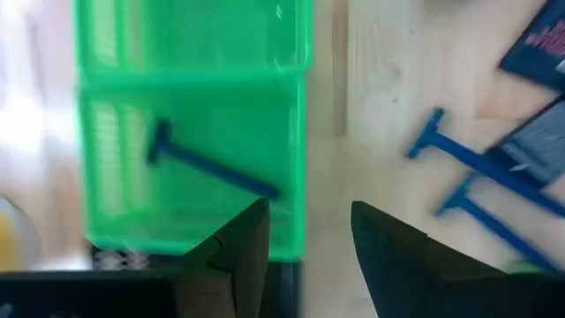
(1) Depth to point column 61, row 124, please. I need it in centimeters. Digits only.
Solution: 24.9
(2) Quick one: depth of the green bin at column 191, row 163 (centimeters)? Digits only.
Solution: 22.7
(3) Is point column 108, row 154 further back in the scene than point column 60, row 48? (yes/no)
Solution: no
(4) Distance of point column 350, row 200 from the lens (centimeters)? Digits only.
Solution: 22.1
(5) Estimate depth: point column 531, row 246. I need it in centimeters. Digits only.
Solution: 20.1
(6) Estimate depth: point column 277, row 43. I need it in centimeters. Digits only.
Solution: 21.1
